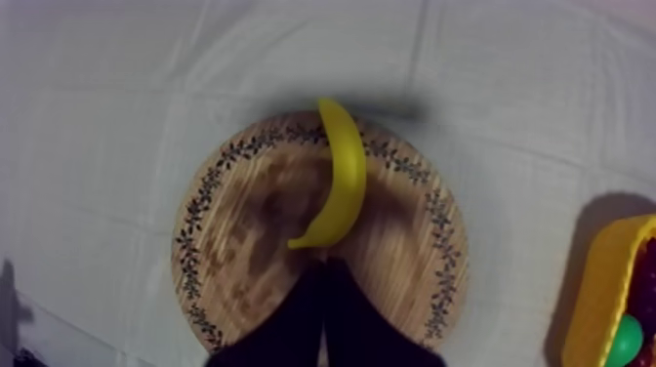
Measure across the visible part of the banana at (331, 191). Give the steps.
True size ≈ 12.8 cm
Opposite edges: (320, 246), (348, 114)
Apparent size = √((348 − 320)² + (246 − 114)²) = 135 px
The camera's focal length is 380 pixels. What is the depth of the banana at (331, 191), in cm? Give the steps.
Distance = focal length × true size ÷ apparent size = 380 × 12.8 ÷ 135 = 36.0 cm
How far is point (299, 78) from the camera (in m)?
0.390
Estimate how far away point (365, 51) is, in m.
0.384
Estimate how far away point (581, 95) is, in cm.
35.9
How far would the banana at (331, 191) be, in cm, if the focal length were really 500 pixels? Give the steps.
Distance = focal length × true size ÷ apparent size = 500 × 12.8 ÷ 135 = 47.4 cm
